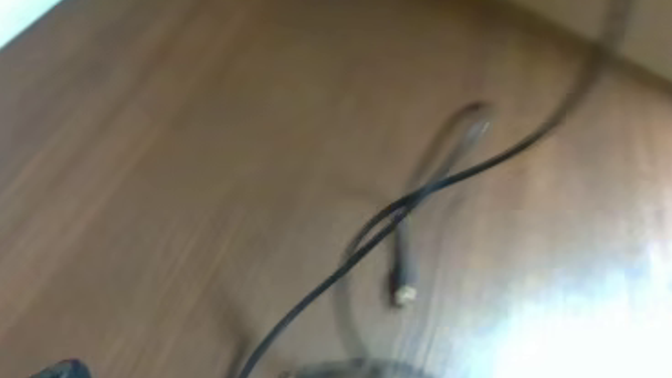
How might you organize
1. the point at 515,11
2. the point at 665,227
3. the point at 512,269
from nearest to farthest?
the point at 512,269
the point at 665,227
the point at 515,11

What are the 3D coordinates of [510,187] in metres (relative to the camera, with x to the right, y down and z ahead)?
(0.181, -0.002, 0.598)

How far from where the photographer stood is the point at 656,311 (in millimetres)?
555

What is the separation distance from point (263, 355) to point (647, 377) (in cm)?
34.2

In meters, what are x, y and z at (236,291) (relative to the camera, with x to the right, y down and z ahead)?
(-0.071, 0.075, 0.442)

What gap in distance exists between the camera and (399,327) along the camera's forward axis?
46.2 cm

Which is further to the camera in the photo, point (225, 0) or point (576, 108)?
point (576, 108)

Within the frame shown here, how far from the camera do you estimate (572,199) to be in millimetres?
616

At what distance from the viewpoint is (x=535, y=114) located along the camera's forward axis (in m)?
0.690

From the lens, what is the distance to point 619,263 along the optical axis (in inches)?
22.82

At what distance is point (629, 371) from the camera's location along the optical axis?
502 millimetres

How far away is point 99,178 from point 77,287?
0.092m

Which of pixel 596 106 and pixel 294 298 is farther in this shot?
pixel 596 106

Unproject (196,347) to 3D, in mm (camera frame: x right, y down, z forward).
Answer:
(-93, 107, 409)

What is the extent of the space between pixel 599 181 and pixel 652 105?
22.9 centimetres

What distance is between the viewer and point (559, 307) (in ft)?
1.709

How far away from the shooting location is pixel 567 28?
2.779ft

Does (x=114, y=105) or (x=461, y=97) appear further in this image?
(x=461, y=97)

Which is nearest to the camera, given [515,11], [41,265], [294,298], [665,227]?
[41,265]

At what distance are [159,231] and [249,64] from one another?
0.210 m

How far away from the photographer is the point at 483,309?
497 mm

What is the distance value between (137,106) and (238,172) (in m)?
0.102

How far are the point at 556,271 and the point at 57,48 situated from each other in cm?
49.0
